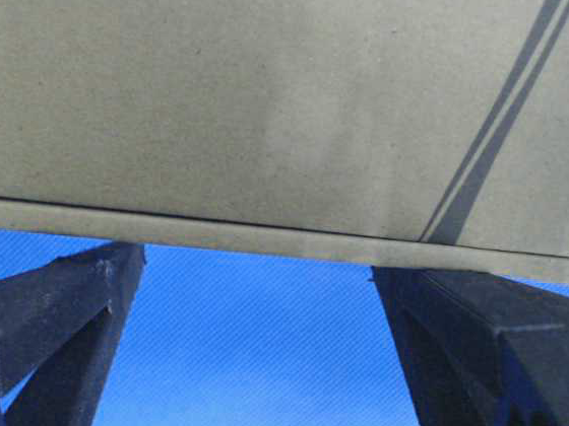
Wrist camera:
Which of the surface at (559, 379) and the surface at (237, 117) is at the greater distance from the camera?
The surface at (237, 117)
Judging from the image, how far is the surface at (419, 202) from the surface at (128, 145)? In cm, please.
5.6 cm
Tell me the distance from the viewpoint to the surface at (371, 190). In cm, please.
12.3 cm
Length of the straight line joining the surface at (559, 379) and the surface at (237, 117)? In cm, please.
6.9 cm
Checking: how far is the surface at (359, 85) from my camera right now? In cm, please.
11.9 cm
